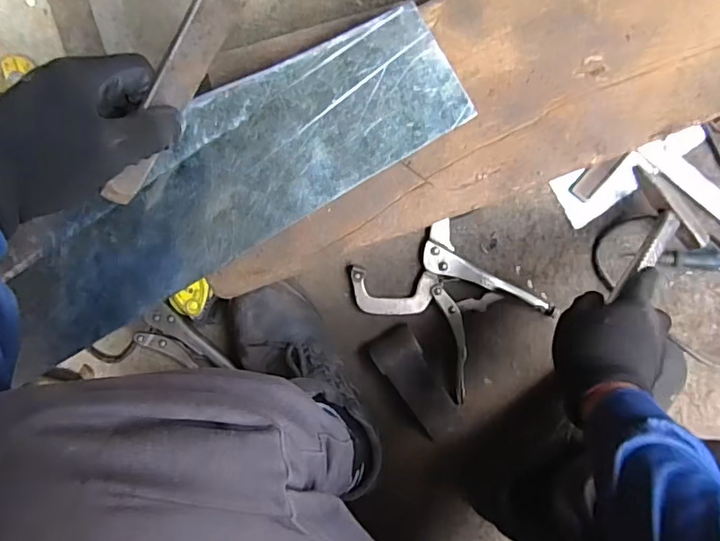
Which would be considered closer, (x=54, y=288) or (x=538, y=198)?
(x=54, y=288)

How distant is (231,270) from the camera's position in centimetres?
40.0

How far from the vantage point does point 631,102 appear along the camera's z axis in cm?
37.3

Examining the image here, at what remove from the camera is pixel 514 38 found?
37.3cm

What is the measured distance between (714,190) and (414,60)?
0.484 metres

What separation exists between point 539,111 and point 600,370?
0.679ft

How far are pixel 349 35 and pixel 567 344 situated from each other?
305 millimetres

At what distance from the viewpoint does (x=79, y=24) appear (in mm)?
679

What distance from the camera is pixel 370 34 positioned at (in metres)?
0.378

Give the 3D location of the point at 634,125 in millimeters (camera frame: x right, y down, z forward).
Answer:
(195, -103, 374)

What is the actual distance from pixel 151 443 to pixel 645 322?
0.399m

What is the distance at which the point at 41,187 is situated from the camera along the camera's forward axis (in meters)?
0.314

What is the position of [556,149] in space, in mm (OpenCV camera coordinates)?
(141, -87, 379)

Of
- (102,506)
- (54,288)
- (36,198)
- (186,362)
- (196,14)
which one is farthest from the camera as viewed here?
(186,362)

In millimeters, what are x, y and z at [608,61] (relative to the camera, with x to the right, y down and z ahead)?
(176, -148, 371)

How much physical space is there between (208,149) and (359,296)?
32.0 cm

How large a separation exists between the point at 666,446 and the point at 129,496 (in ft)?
1.067

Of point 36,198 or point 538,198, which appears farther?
point 538,198

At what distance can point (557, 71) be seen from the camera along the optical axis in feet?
1.226

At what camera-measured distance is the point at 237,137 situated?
393 millimetres

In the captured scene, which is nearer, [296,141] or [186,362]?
[296,141]

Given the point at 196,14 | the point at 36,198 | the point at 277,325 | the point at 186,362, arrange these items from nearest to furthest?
the point at 36,198 < the point at 196,14 < the point at 277,325 < the point at 186,362

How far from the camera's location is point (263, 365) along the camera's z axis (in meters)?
0.634
